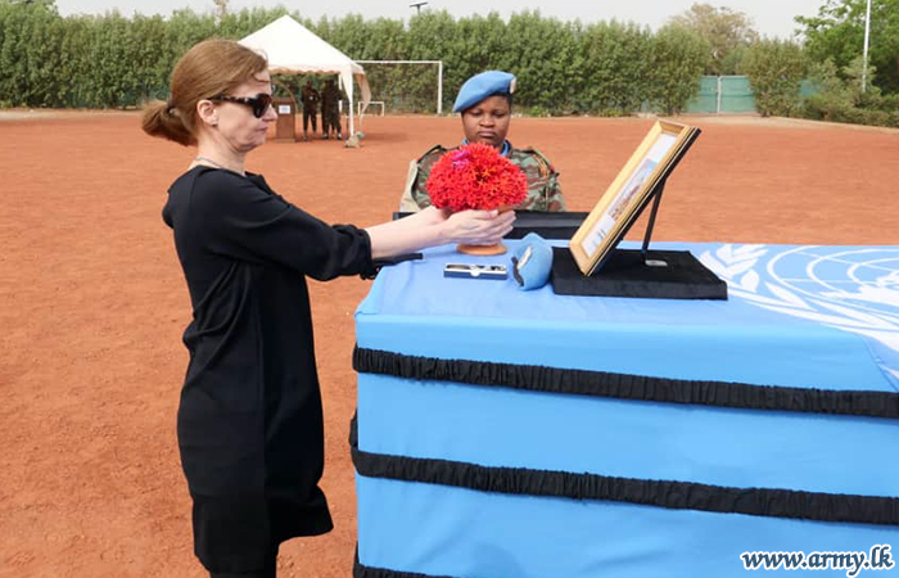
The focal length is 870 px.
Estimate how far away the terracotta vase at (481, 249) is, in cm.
248.0
